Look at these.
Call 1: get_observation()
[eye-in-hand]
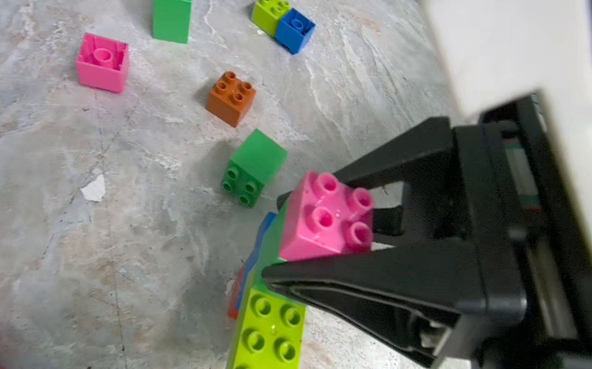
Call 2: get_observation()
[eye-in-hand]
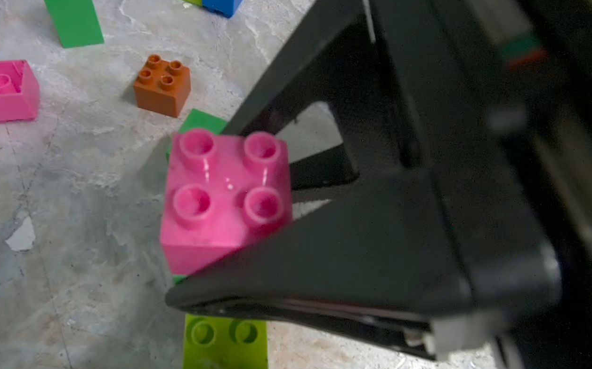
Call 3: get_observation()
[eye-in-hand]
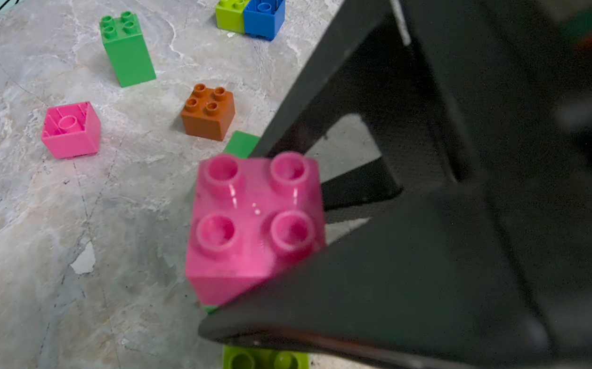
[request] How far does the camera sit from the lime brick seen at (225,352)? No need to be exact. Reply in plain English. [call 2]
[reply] The distance between the camera and the lime brick seen at (225,352) comes out to 10 centimeters.
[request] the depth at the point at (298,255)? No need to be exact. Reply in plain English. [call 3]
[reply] The camera sees the point at (298,255) at a depth of 7 centimeters.
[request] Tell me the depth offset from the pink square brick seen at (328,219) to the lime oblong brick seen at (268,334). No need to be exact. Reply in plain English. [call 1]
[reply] The camera's distance to the lime oblong brick seen at (268,334) is greater than its distance to the pink square brick seen at (328,219) by 2 centimeters.
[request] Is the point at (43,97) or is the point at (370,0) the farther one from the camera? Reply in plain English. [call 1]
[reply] When the point at (43,97) and the point at (370,0) are compared by camera distance, the farther is the point at (370,0).
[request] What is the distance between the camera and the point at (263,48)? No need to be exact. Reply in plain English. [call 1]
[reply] The distance between the camera and the point at (263,48) comes out to 37 centimeters.
